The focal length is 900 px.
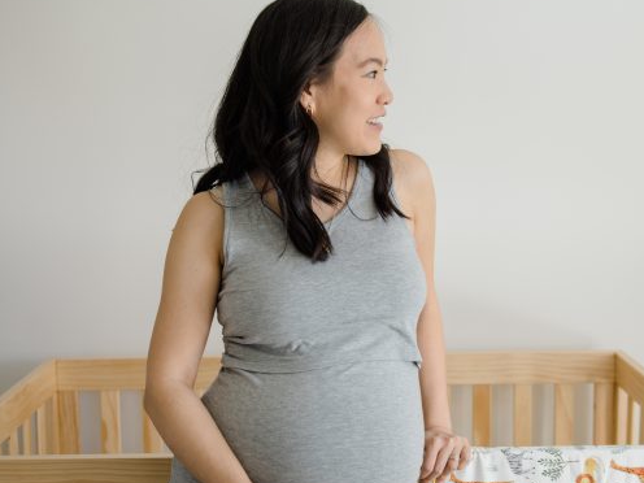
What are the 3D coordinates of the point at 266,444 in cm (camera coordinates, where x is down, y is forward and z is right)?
(24, 106, -6)

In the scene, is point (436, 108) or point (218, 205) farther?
point (436, 108)

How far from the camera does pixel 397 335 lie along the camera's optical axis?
111 centimetres

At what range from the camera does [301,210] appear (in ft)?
3.57

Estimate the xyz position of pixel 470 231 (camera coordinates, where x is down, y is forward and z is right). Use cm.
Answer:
(-2, 203, 34)

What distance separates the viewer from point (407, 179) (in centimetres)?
121

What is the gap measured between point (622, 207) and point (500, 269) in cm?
31

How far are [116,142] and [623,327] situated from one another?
1.23 m

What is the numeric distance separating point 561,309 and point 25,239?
1235mm

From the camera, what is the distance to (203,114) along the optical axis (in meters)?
2.02

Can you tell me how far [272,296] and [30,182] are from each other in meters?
1.16

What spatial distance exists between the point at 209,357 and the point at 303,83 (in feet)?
3.55

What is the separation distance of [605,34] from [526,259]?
529 mm

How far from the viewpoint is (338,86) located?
1097 mm

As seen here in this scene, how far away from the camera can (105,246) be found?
206cm

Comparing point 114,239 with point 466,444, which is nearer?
point 466,444

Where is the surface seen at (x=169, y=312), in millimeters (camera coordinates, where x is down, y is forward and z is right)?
(86, 1101, -185)

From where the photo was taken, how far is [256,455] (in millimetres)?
1070

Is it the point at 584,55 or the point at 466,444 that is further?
the point at 584,55

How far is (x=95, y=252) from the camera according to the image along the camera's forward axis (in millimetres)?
2063

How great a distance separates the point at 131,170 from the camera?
203 centimetres
